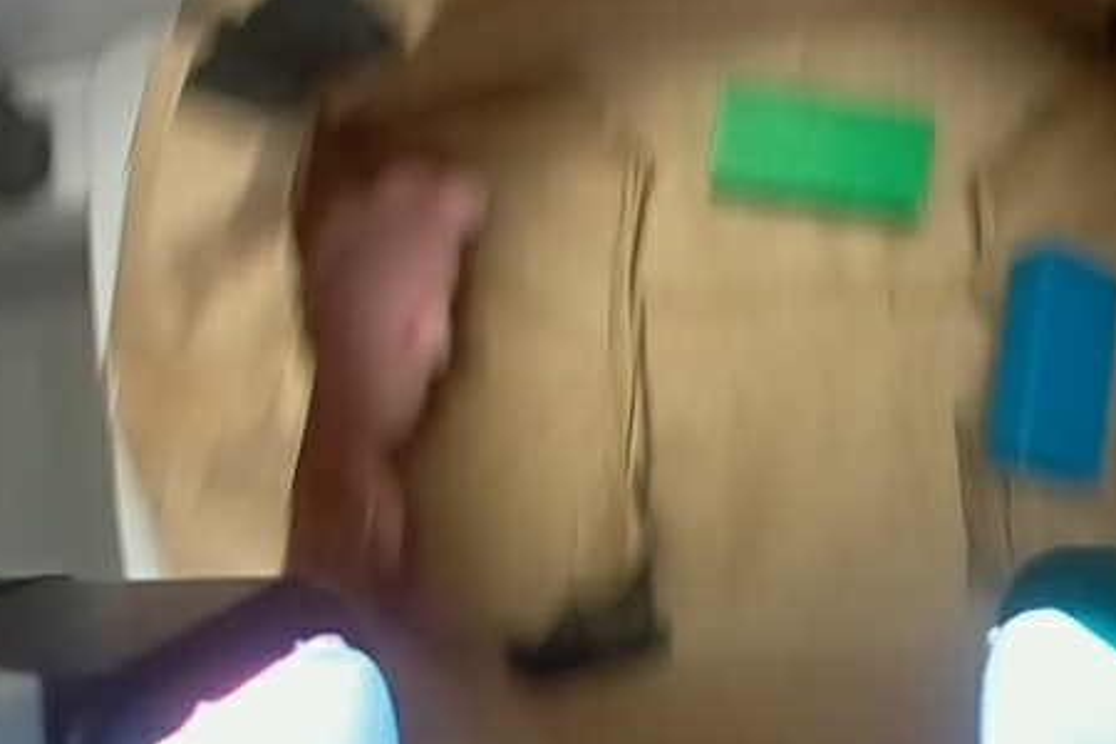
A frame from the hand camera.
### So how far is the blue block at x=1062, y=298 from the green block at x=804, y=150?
Around 8.1 cm

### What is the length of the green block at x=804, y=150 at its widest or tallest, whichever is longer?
Around 6.2 cm

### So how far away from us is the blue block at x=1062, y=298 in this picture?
Around 21.8 cm

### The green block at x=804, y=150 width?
Around 3.2 cm

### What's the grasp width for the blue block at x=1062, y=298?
Around 3.1 cm

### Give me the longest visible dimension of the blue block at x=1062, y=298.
Around 6.2 cm

